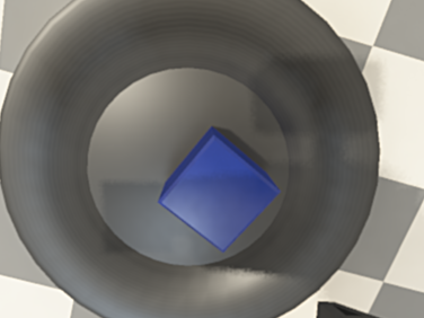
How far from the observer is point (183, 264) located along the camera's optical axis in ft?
0.639

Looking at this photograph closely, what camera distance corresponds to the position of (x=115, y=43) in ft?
0.543

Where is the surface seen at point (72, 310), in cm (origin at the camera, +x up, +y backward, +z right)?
(-9.1, -20.3, -8.4)

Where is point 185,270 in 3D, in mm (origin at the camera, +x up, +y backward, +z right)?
(-62, -194, -15)

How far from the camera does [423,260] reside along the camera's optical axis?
20.2cm

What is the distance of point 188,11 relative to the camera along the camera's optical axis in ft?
0.535

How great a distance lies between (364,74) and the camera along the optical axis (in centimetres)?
18.3

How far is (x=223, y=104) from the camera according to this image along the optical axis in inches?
7.05

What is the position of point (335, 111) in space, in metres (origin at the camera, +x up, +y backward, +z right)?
(0.021, -0.172, 0.056)

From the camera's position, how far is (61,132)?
173 mm

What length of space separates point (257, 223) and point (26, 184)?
4.71 inches

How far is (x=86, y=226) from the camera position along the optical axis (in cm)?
18.5

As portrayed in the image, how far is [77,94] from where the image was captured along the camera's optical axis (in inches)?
6.70
